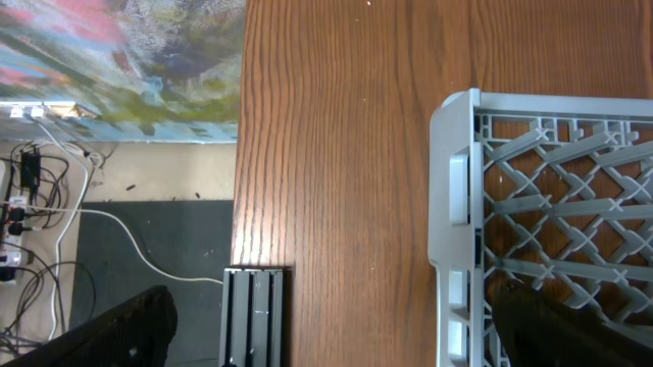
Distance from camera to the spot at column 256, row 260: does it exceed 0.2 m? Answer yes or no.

Yes.

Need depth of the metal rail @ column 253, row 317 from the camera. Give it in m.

Roughly 0.320 m.

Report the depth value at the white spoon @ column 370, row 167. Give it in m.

I can't find the white spoon in this picture.

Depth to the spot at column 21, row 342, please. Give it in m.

The camera is 1.224 m from the spot at column 21, row 342.

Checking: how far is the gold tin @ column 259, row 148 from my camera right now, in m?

This photo doesn't show any gold tin.

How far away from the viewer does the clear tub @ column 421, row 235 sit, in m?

I don't see any clear tub in this image.

